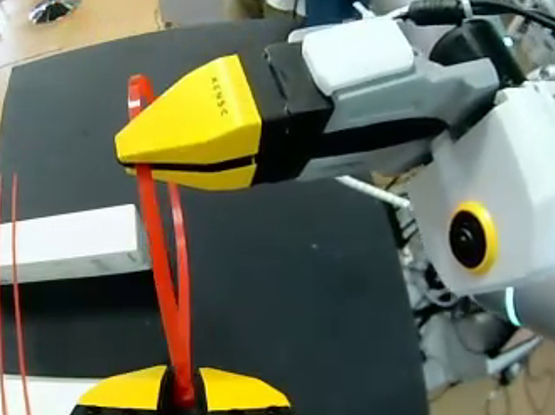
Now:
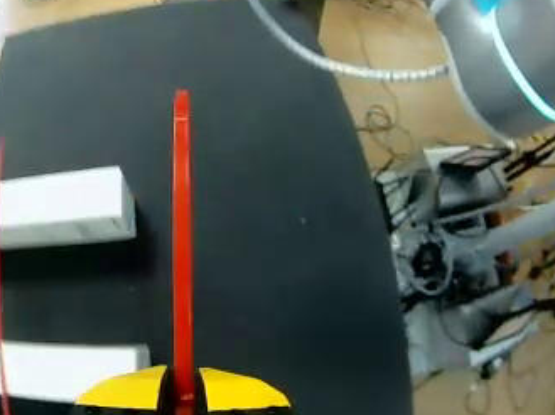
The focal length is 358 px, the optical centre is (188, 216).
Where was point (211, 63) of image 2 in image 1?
hidden
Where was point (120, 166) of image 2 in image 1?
[134, 203]
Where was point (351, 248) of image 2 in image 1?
[364, 270]
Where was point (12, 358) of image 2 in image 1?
[36, 393]
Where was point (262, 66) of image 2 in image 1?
hidden
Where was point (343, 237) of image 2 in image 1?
[355, 259]
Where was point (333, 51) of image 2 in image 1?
hidden
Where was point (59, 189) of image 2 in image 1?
[75, 227]
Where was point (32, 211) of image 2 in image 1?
[50, 249]
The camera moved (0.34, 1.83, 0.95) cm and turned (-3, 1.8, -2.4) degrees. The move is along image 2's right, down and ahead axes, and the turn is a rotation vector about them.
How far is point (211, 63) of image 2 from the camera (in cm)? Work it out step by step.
In image 1: hidden, so can't triangulate
Depth ≈ 63.4 cm
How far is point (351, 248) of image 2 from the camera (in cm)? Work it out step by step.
In image 1: (364, 270)
Lens distortion: too large to triangulate
Depth ≈ 51.5 cm
